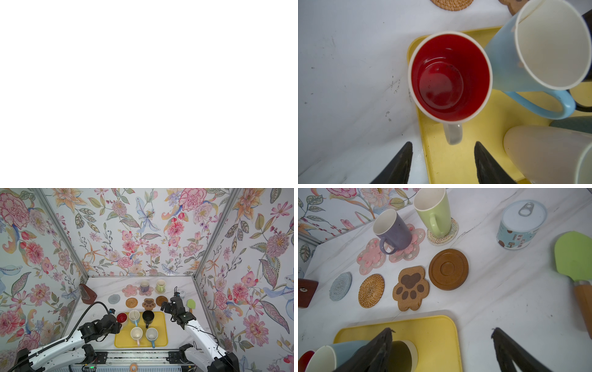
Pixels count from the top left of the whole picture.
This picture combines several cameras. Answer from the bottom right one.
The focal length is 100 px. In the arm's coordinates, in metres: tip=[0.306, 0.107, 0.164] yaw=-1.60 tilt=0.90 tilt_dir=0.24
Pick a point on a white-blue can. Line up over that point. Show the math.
White-blue can: at (520, 226)
Where the gripper would land: (462, 325)
Error right in the image ≈ 0.134 m
Error up in the image ≈ 0.166 m
Image right, in the arm's axes = (cos(yaw), sin(yaw)) = (cos(-1.60), sin(-1.60)) = (-0.029, -1.000)
Image up, in the arm's axes = (-sin(yaw), cos(yaw)) = (1.000, -0.029)
Move = error right × image right + error up × image up = 0.134 × (-0.029, -1.000) + 0.166 × (1.000, -0.029) = (0.162, -0.139) m
New position = tip + move = (0.306, 0.107) + (0.162, -0.139) = (0.468, -0.032) m
Length of the move = √(0.162² + (-0.139)²) = 0.213 m
Lined up before moving (within 0.02 m)? 0.213 ≥ 0.02, so no
